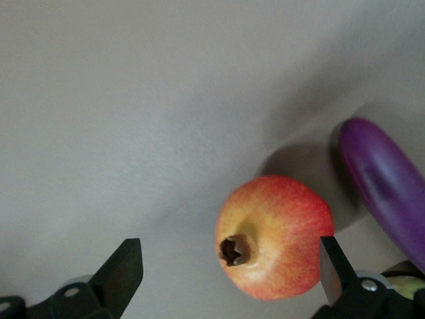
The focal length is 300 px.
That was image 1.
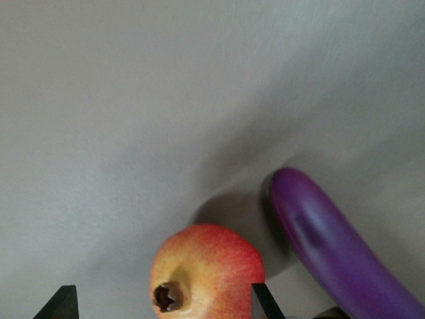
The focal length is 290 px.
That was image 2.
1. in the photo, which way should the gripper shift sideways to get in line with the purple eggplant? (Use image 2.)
Right.
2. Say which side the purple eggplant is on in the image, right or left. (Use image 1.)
Right.
